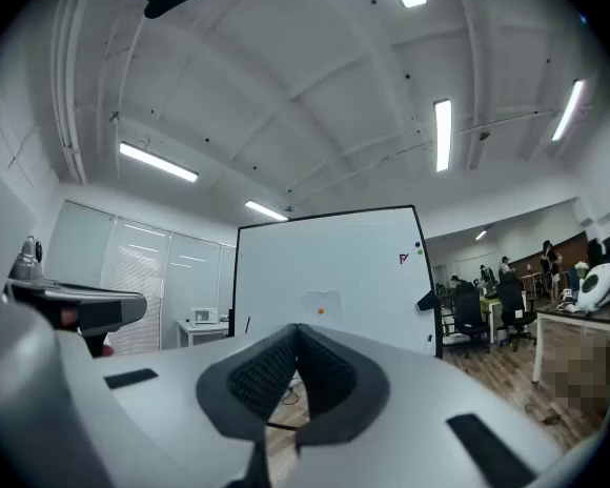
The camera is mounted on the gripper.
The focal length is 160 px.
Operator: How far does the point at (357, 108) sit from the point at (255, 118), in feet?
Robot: Estimated: 5.6 feet.
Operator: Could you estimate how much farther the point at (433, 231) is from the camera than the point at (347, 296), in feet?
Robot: By about 8.0 feet.
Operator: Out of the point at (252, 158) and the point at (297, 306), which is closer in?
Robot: That's the point at (297, 306).
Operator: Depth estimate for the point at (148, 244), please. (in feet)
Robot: 7.2 feet from the camera.
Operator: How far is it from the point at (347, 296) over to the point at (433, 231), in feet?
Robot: Roughly 12.6 feet.
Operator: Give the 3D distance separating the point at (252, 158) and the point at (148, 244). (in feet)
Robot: 8.8 feet or so.
